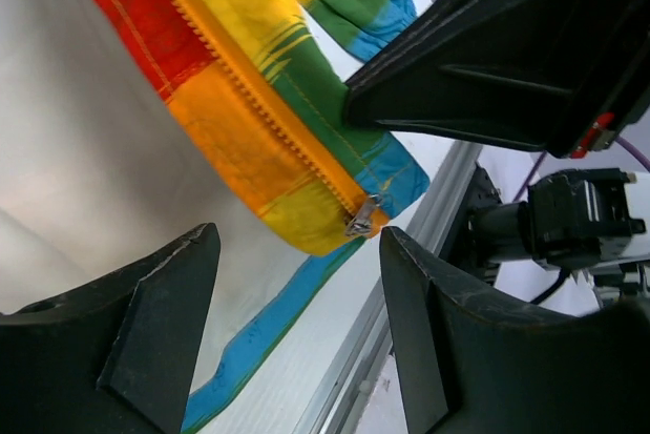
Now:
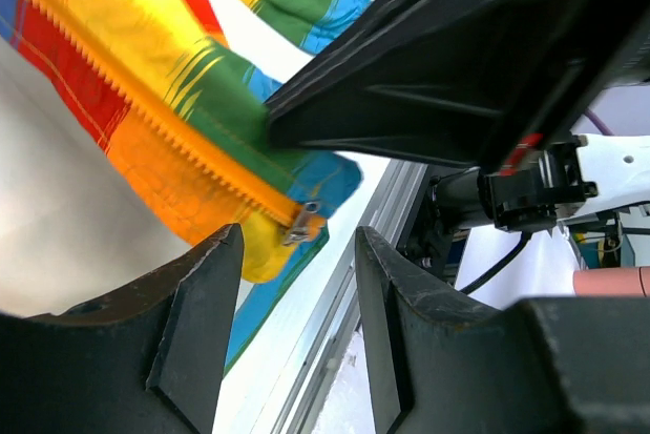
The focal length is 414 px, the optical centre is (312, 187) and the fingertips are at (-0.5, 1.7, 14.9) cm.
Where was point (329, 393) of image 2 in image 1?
[361, 417]
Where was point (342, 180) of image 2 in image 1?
[412, 178]
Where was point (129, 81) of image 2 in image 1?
[220, 36]
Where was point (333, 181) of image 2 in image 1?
[403, 177]
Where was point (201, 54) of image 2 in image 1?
[296, 26]
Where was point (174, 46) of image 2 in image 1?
[275, 13]
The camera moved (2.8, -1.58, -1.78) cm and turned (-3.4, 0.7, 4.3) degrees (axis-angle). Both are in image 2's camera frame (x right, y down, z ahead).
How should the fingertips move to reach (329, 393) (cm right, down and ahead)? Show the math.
Same point in image 1: (361, 417)
Lens distortion: small
Corrected for the turn = (361, 417) rotated by (3.4, -0.7, -4.3) degrees = (370, 382)
Parallax in x = 370 - 329 = 41 px
Pixels from centre = 370 - 312 = 58 px
Depth = (focal length * move right - pixels from centre * move ahead) / parallax = (414 * 2.8 - 58 * (-1.78)) / 41 = (1159.2 - (-103.24)) / 41 = 1262.44 / 41 = 30.8 cm
Right of the camera = (x - centre x) * depth / focal length = (329 - 312) * 30.8 / 414 = 1.3 cm
Down from the camera = (y - centre y) * depth / focal length = (393 - 187) * 30.8 / 414 = 15.3 cm
Offset = (right, down, depth) - fingertips = (1.3, 15.3, 30.8) - (-0.5, 1.7, 14.9) = (1.8, 13.6, 15.9) cm
If I closed now, would that point be between the fingertips? no
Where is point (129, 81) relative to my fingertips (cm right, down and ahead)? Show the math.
Same point in image 1: (220, 36)
Lens distortion: small
Corrected for the turn = (220, 36) rotated by (3.4, -0.7, -4.3) degrees = (200, 15)
Parallax in x = 200 - 129 = 71 px
Pixels from centre = 200 - 312 = -112 px
Depth = (focal length * move right - pixels from centre * move ahead) / parallax = (414 * 2.8 - (-112) * (-1.78)) / 71 = (1159.2 - 199.36) / 71 = 959.84 / 71 = 13.5 cm
Right of the camera = (x - centre x) * depth / focal length = (129 - 312) * 13.5 / 414 = -6.0 cm
Down from the camera = (y - centre y) * depth / focal length = (81 - 187) * 13.5 / 414 = -3.5 cm
Offset = (right, down, depth) - fingertips = (-6.0, -3.5, 13.5) - (-0.5, 1.7, 14.9) = (-5.5, -5.2, -1.4) cm
If I closed now, would that point be between the fingertips? no
